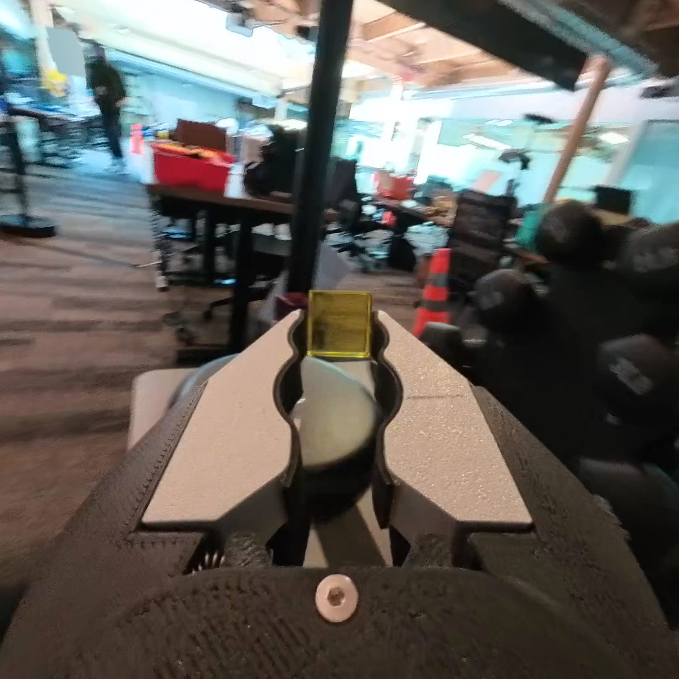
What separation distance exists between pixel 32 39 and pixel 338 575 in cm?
777.9

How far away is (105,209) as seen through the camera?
13.024ft

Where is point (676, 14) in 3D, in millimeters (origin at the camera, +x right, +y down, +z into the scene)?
(3365, -3250, 3696)

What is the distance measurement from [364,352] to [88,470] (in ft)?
4.192

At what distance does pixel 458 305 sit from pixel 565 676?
3.534 m

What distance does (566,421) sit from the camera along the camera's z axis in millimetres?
346

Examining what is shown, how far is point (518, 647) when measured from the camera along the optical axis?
1.76 inches

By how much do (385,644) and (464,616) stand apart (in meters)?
0.011

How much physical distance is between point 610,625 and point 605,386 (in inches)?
11.69

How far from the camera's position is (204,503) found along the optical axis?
0.066 m

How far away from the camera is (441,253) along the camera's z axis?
166.0 centimetres

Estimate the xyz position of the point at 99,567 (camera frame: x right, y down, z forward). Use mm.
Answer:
(-38, 36, 57)

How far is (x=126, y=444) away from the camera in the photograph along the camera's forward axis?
47.34 inches

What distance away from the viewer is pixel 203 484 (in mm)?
69

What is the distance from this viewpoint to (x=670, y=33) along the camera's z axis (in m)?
4.658

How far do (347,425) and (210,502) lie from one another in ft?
1.087

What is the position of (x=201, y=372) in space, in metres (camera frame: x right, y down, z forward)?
(-0.162, 0.040, 0.423)

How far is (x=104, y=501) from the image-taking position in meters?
0.067
